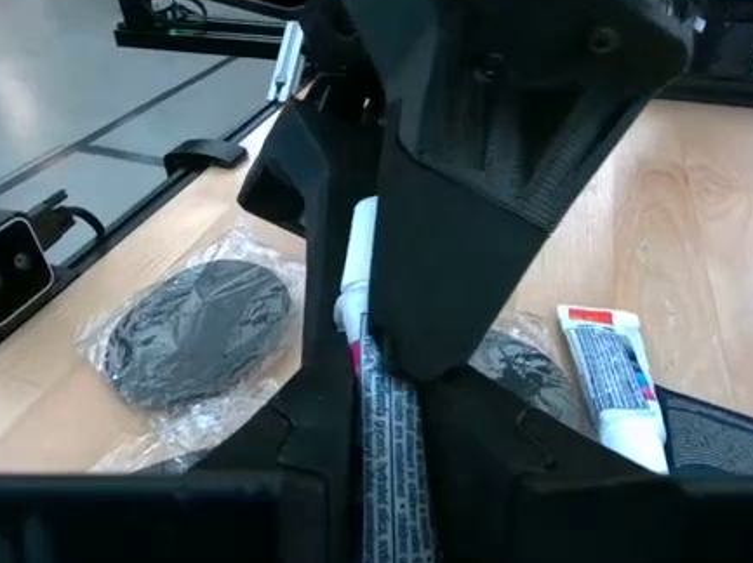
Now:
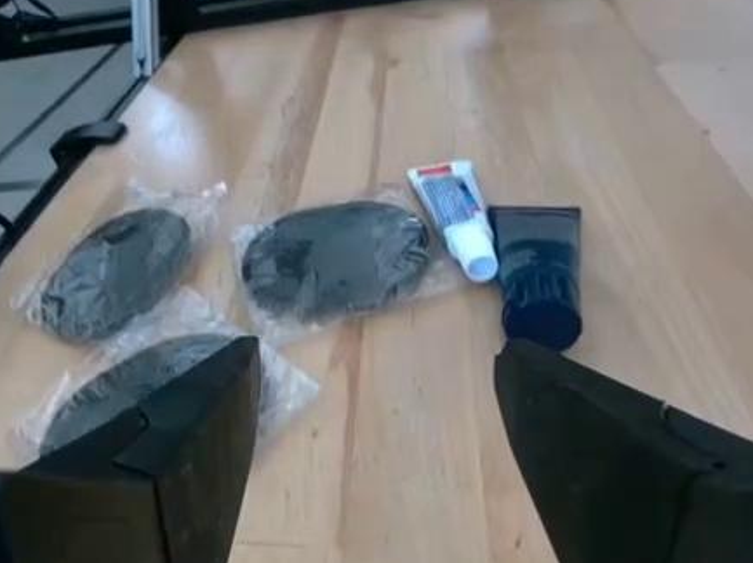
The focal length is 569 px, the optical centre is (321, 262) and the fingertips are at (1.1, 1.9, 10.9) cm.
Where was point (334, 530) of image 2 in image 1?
out of view
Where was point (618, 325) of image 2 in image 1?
out of view
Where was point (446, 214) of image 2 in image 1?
[606, 388]
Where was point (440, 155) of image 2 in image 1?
[598, 295]
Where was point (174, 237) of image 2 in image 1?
[271, 309]
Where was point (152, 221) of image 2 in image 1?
[250, 280]
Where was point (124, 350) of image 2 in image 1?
[182, 439]
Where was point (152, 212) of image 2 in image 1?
[252, 269]
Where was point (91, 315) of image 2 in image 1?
[157, 379]
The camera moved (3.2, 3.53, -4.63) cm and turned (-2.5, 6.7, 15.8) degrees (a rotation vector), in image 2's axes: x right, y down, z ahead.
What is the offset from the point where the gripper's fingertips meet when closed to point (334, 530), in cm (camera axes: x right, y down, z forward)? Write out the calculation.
Same point in image 1: out of view, so can't triangulate
Depth by eye ≈ 19.5 cm
Right of the camera = (x − centre x) × depth / focal length = (334 − 321) × 19.5 / 569 = 0.4 cm
Down from the camera = (y − centre y) × depth / focal length = (530 − 262) × 19.5 / 569 = 9.2 cm
From the fingertips = (right, down, depth) − fingertips = (0.4, 9.2, 19.5) − (1.1, 1.9, 10.9) = (-0.7, 7.3, 8.6) cm
If I closed now, would that point be between the fingertips? no
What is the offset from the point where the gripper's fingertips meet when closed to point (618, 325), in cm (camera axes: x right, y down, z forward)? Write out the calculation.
Same point in image 1: out of view, so can't triangulate
Depth by eye ≈ 23.6 cm
Right of the camera ≈ 12.5 cm
Down from the camera ≈ 2.7 cm
From the fingertips = (right, down, depth) − fingertips = (12.5, 2.7, 23.6) − (1.1, 1.9, 10.9) = (11.4, 0.8, 12.7) cm
If I closed now, would that point be between the fingertips? no
